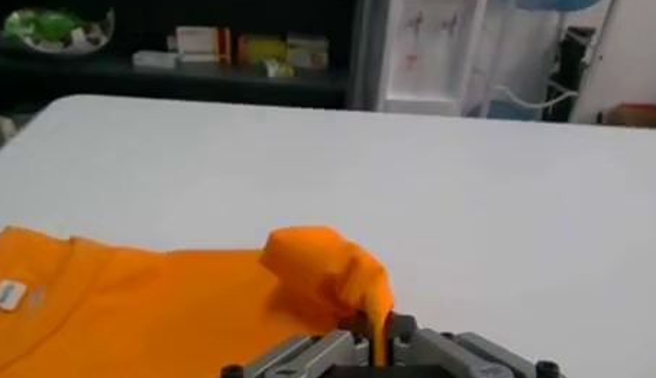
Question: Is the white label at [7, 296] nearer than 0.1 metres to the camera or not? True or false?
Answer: false

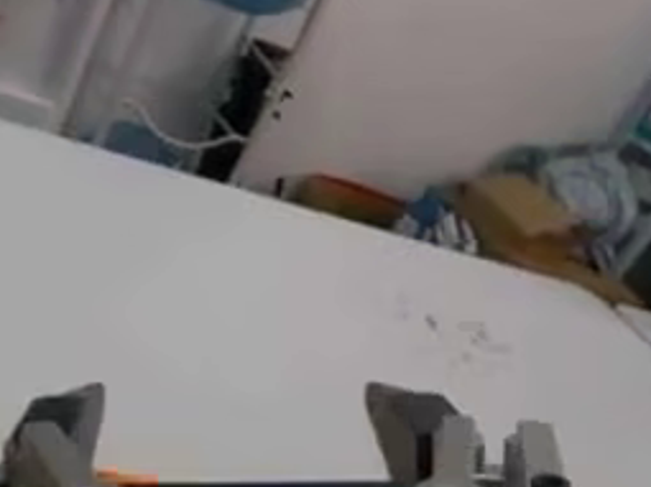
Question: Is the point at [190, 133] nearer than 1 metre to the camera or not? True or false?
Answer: false

